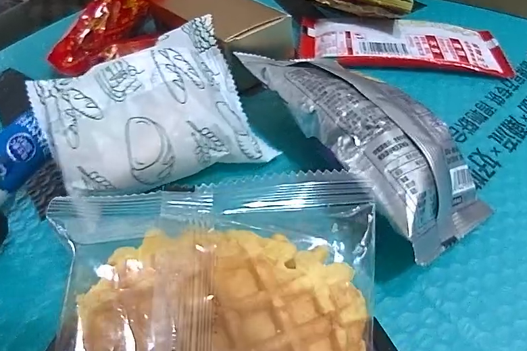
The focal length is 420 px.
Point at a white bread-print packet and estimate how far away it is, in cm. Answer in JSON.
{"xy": [144, 113], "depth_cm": 17.3}
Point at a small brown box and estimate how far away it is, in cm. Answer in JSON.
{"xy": [225, 18], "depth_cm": 21.5}
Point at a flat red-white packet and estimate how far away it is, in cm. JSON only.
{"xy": [407, 45], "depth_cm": 22.3}
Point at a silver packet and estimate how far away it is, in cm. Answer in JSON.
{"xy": [380, 146], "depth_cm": 14.0}
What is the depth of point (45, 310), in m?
0.160
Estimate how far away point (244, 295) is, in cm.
10.1
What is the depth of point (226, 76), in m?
0.192
